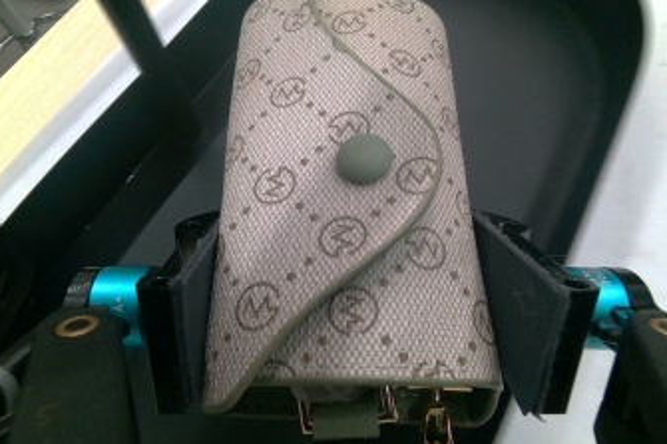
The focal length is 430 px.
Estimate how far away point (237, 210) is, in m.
0.076
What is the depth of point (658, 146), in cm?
15.8
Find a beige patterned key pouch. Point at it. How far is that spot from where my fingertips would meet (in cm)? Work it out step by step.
Where the fingertips would meet: pixel (345, 267), depth ≈ 11.4 cm
Beige patterned key pouch: pixel (351, 315), depth ≈ 6.7 cm
Ahead = object depth - fingertip depth = 6.7 - 11.4 = -4.7 cm
Right of the fingertips ≈ -0.3 cm
Down from the fingertips ≈ 0.4 cm
Distance = √(ahead² + right² + down²) = √((-4.7)² + (-0.3)² + 0.4²) = 4.7 cm
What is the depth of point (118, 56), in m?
0.227
